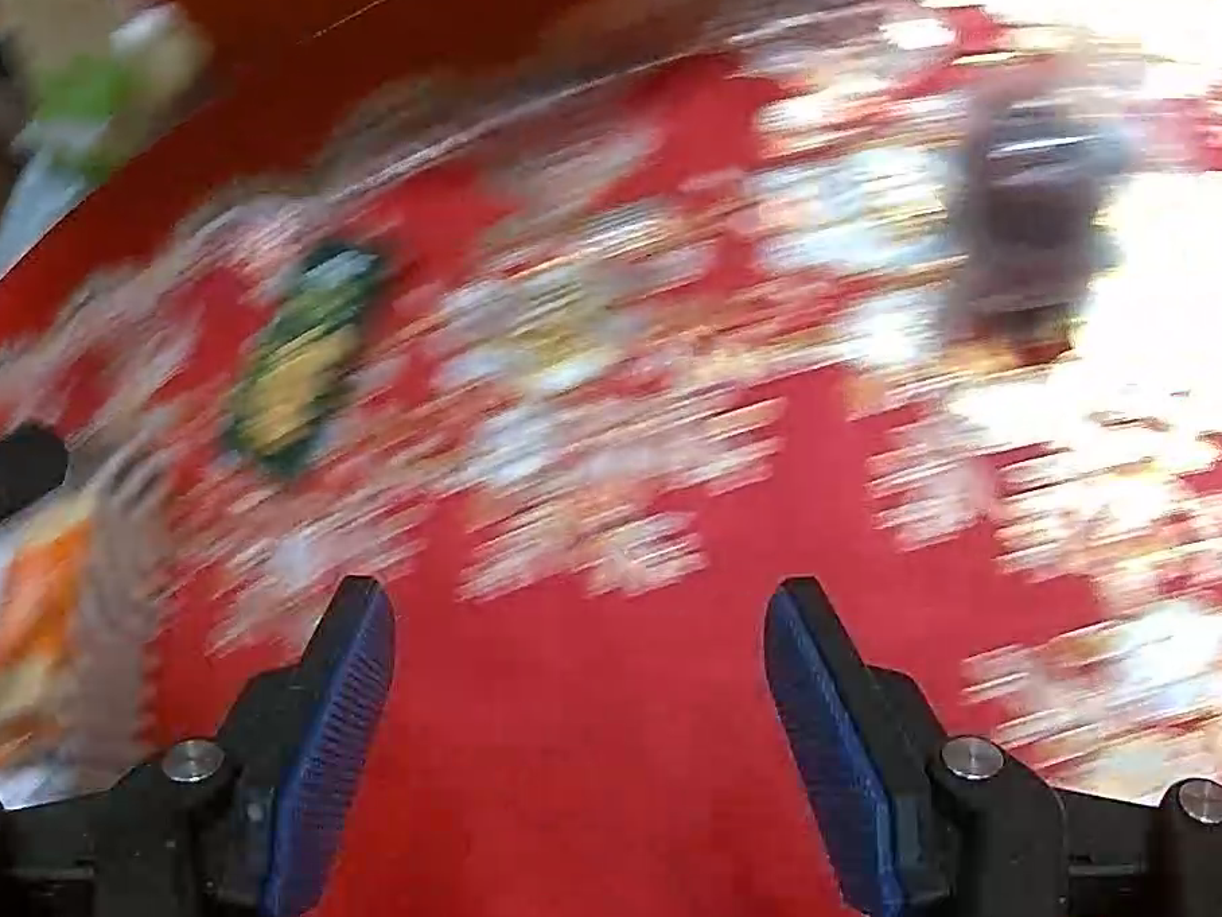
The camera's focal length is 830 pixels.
Give me a length estimate for the black-green packet at (302, 362). I'd say 0.089 metres.
